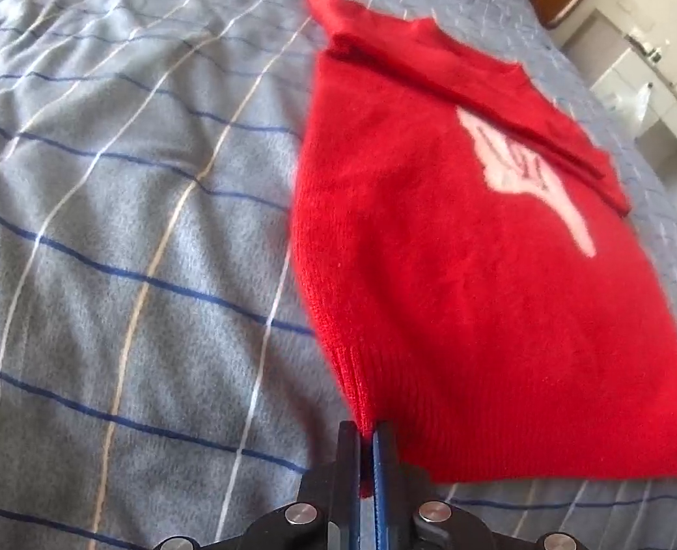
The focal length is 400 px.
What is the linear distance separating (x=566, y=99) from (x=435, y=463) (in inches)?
25.40

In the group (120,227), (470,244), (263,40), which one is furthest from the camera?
(263,40)

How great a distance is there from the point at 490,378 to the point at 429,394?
4.1 cm

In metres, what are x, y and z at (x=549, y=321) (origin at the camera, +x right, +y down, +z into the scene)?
(0.110, 0.022, 0.188)

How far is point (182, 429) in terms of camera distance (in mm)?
121

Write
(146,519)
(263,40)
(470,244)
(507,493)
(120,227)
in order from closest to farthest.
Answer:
(146,519)
(120,227)
(507,493)
(470,244)
(263,40)

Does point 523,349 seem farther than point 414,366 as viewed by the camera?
Yes

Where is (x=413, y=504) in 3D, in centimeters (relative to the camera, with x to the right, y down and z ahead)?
(1.6, 5.0, 7.6)

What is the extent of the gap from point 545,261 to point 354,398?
16.1cm

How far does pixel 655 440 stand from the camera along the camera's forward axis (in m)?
0.185

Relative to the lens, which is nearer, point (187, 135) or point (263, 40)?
point (187, 135)

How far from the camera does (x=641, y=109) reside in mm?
1334

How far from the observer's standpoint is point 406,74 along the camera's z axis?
28.6 cm

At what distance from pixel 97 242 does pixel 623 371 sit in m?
0.286

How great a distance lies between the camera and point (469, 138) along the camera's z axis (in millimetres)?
266

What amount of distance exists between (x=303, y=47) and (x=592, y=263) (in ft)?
0.857

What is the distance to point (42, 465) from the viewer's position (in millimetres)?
96

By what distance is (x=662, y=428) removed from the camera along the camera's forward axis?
19.0cm

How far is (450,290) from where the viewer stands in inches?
6.72

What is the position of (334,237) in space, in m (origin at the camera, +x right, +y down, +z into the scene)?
(-0.002, -0.014, 0.152)

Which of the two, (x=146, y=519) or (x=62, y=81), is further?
(x=62, y=81)

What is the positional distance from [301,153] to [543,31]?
1275mm

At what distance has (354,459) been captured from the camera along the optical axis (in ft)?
0.311
